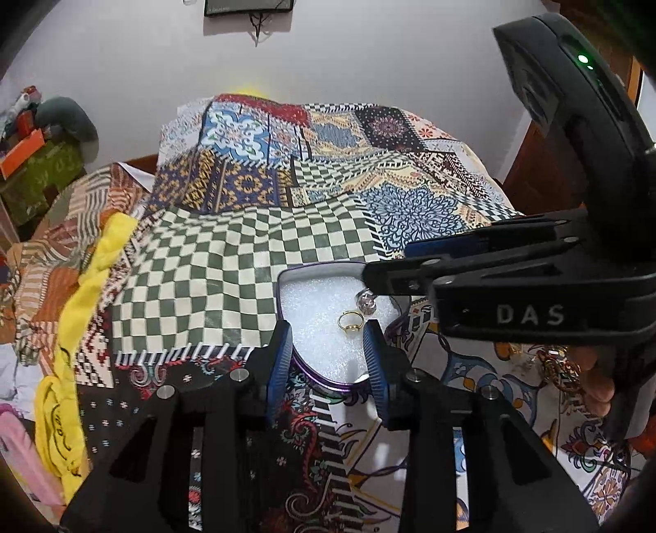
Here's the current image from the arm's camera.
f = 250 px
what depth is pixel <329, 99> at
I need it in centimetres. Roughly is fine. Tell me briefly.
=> I'd estimate 114 cm.
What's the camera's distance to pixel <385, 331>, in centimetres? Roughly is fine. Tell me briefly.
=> 16 cm, roughly.
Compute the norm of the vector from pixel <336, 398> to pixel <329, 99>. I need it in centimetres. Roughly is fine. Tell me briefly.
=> 138 cm or so.
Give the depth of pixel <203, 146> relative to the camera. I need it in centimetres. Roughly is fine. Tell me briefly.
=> 33 cm, roughly.
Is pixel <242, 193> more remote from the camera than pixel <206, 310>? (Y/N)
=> Y
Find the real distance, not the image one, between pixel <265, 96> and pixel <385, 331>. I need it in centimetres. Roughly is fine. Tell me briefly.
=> Best guess: 131 cm.
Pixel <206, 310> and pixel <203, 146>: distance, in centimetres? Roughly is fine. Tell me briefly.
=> Estimated: 28 cm.
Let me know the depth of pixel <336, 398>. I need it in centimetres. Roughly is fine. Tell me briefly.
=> 16 cm, roughly.
